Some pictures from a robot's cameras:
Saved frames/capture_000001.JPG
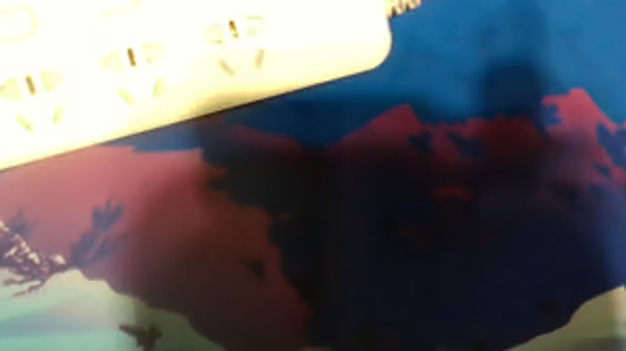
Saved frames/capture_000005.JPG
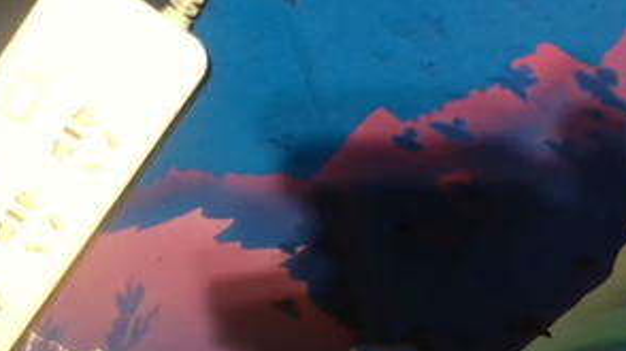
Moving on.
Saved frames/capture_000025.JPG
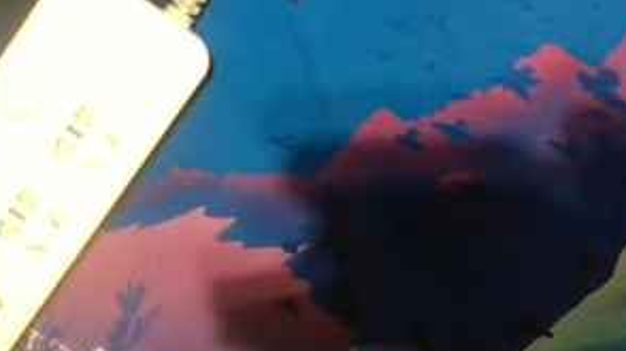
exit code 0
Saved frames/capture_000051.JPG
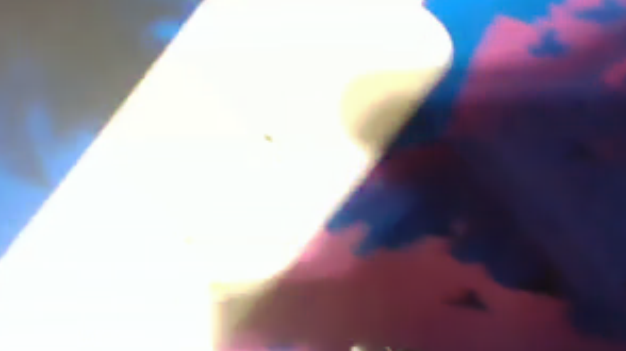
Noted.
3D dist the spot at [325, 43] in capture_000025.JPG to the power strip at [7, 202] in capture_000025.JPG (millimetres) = 152
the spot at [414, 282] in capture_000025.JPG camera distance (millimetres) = 440
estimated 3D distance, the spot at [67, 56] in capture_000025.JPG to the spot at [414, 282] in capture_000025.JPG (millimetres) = 183
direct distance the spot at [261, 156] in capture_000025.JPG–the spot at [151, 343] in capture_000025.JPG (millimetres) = 99
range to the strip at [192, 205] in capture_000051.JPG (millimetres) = 330
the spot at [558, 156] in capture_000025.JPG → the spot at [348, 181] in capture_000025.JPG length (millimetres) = 93
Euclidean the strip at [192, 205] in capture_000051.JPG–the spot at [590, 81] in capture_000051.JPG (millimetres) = 141
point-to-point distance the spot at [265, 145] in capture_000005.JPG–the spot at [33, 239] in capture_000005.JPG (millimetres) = 108
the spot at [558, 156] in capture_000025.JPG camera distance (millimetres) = 436
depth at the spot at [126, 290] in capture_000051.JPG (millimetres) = 335
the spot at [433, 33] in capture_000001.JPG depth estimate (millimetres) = 418
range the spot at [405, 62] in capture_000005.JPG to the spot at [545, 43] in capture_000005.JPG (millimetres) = 61
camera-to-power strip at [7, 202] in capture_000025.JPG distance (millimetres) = 399
